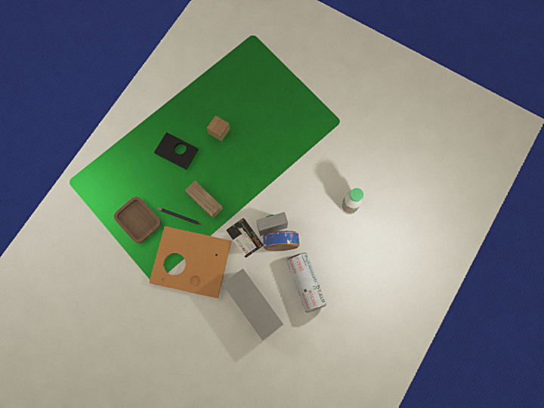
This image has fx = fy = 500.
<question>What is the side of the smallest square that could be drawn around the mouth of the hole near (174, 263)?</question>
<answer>about 54 millimetres</answer>
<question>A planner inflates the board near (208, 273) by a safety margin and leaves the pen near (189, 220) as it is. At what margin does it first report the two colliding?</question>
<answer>about 22 millimetres</answer>
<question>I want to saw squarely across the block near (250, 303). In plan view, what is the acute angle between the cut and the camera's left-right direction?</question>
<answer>about 37°</answer>
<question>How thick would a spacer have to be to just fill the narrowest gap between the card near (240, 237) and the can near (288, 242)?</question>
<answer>about 18 millimetres</answer>
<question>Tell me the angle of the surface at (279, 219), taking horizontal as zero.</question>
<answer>about 0°</answer>
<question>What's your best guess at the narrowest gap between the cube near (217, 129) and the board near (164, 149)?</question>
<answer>about 50 millimetres</answer>
